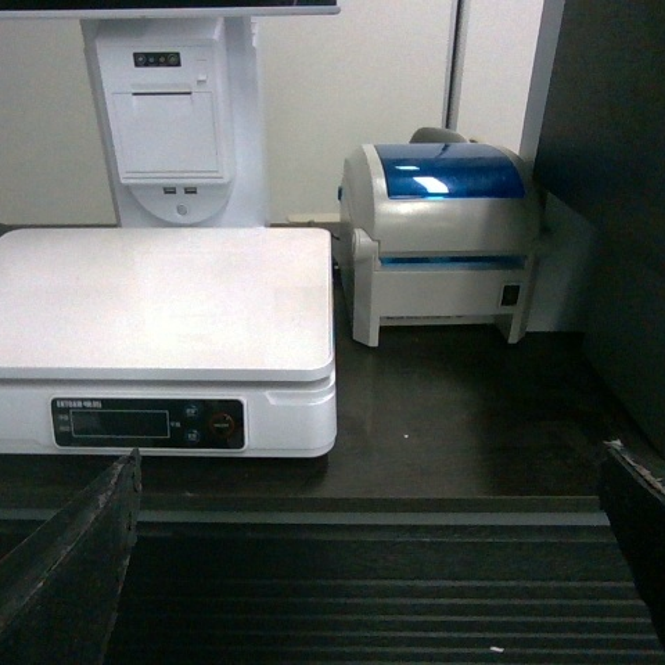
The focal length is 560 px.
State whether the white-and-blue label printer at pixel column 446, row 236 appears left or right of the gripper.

right

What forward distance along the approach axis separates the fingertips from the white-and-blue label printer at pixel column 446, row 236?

0.416 m

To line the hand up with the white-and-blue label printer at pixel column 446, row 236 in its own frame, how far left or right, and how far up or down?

0.108 m right / 0.099 m down

